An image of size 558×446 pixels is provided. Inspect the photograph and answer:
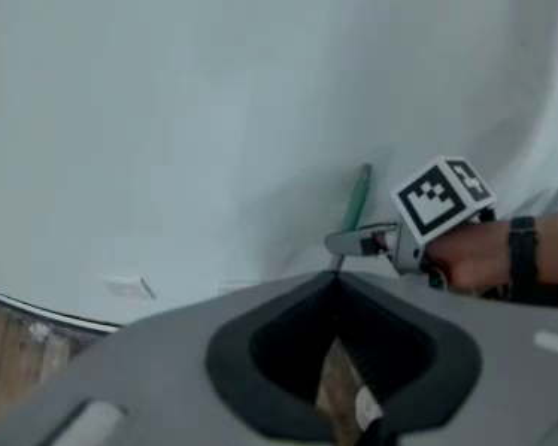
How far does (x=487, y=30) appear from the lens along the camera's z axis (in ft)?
0.431

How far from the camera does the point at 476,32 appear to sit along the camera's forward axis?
135 mm

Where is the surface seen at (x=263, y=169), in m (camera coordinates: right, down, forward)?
(-0.019, -0.062, 0.260)

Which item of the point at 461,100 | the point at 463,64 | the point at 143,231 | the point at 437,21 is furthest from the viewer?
the point at 143,231

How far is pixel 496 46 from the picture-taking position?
146 mm

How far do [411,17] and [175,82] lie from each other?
9.42 inches

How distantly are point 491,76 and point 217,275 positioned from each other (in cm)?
54.4

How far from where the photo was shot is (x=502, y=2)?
0.322 feet

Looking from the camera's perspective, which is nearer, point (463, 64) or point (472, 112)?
point (463, 64)

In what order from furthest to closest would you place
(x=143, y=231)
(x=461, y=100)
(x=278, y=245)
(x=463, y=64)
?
(x=278, y=245), (x=143, y=231), (x=461, y=100), (x=463, y=64)

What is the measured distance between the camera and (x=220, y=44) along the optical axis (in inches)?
6.00

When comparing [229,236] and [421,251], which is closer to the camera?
[421,251]

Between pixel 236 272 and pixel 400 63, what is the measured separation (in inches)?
15.78

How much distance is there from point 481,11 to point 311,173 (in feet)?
0.977

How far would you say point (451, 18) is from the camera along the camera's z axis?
0.421ft

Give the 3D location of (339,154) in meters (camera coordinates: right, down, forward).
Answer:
(0.072, -0.082, 0.255)

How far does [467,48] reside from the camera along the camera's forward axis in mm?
153

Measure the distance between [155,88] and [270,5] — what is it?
0.126 m

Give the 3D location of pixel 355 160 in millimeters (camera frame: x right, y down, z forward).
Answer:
(97, -77, 265)

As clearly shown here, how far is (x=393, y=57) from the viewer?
16.7cm

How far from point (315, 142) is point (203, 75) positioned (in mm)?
136

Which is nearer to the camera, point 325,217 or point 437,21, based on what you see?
point 437,21

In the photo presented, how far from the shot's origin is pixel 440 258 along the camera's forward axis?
0.202 m
